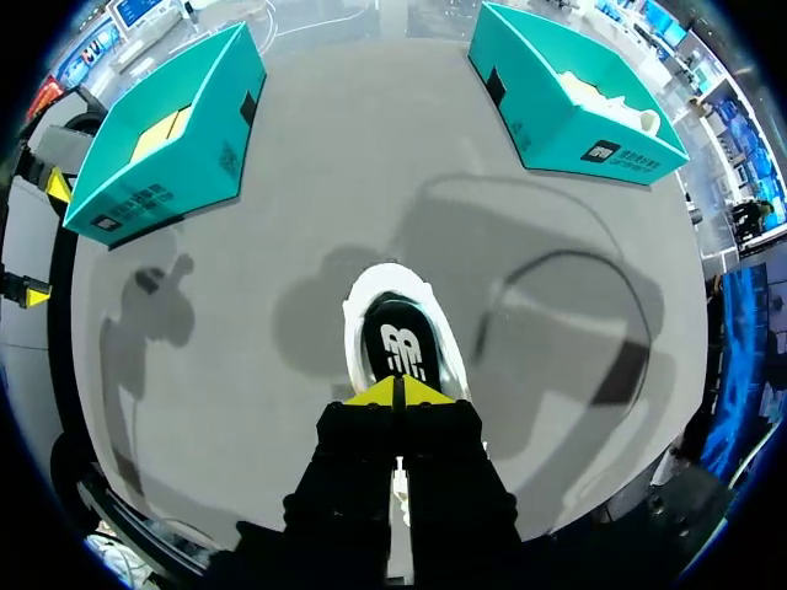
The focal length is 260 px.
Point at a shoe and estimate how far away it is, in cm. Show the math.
Position in the image: (397, 331)
Edge pixels: (344, 333), (450, 330)
Apparent size = √((450 - 344)² + (333 - 330)²) = 106 px
Physical size ≈ 7.8 cm
Distance = focal length × physical size / apparent size = 260 × 7.8 / 106 = 19.1 cm
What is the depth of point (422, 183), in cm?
30.1
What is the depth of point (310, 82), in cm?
32.9
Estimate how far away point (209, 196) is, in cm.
26.8
